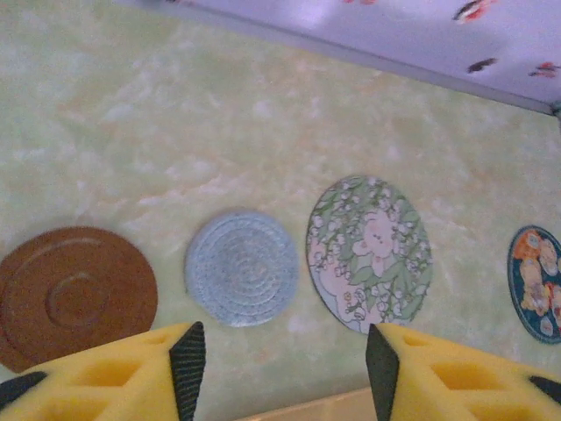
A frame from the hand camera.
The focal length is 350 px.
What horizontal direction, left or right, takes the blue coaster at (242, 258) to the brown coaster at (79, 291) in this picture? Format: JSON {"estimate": "left"}
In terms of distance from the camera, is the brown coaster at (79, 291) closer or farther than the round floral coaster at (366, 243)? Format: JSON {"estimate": "closer"}
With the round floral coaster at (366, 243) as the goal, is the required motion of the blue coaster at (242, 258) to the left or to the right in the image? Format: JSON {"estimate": "right"}
